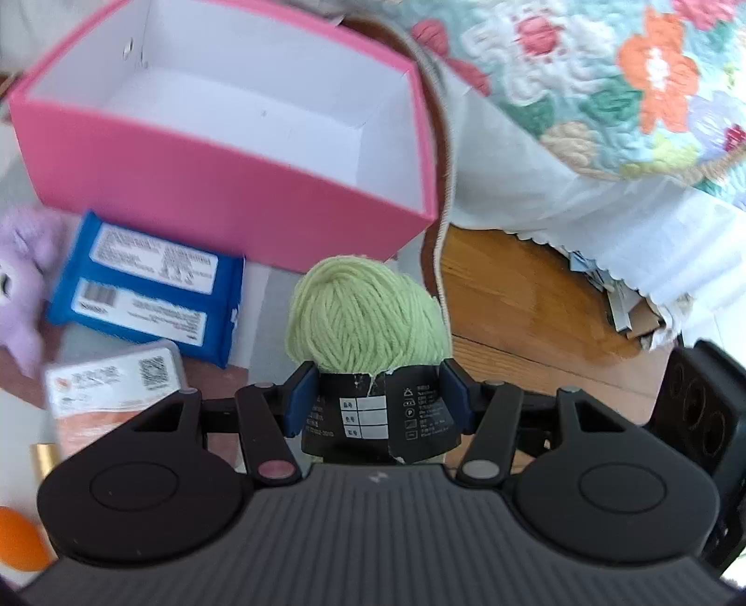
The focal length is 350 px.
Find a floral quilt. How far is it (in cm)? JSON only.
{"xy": [628, 89], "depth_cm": 23.1}
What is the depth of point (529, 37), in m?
0.24
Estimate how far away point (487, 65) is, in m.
0.28
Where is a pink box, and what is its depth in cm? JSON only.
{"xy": [255, 129], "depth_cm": 30.8}
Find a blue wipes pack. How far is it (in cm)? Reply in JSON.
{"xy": [130, 285], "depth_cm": 18.6}
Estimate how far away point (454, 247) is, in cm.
42.0
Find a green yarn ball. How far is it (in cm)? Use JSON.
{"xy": [358, 316], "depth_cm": 14.4}
